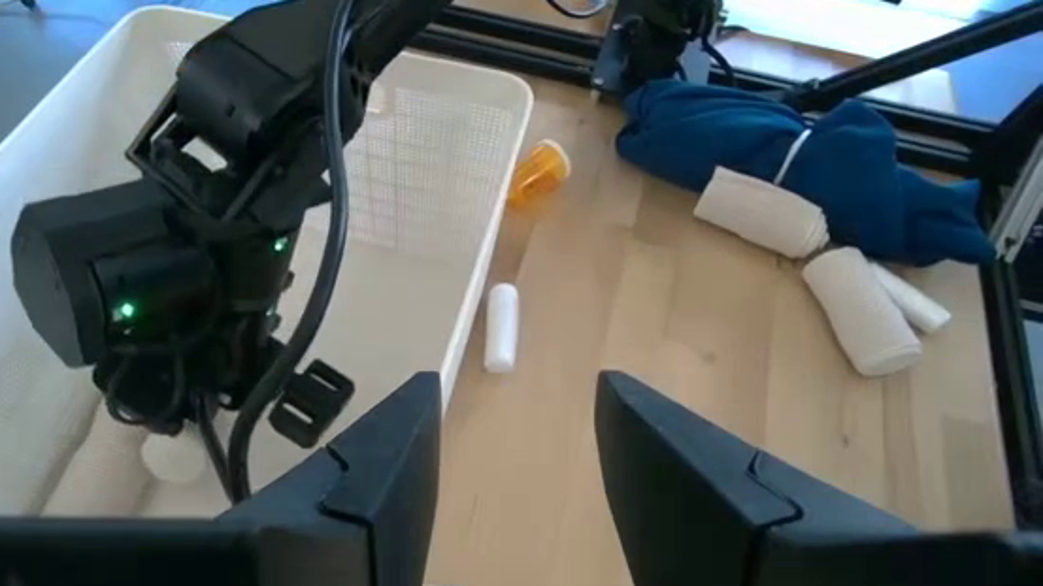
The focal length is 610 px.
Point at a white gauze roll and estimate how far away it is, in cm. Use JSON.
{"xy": [877, 338], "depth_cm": 50.6}
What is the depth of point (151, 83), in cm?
45.7
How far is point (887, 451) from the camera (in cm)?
49.1
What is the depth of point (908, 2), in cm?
81.7
